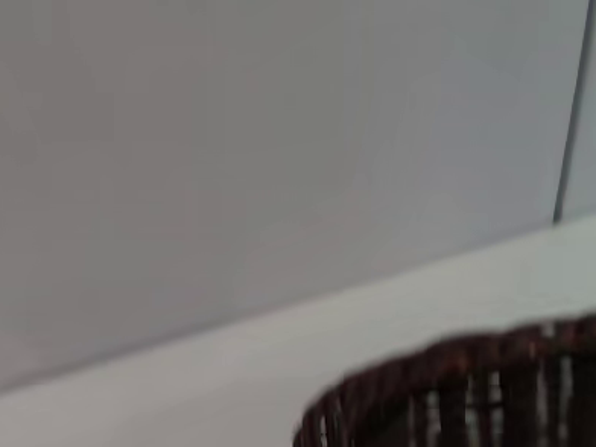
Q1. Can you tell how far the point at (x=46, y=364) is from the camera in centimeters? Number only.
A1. 49.8

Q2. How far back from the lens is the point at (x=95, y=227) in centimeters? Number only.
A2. 45.6

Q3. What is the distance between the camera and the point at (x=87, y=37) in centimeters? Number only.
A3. 39.7

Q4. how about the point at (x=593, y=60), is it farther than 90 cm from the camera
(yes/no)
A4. no

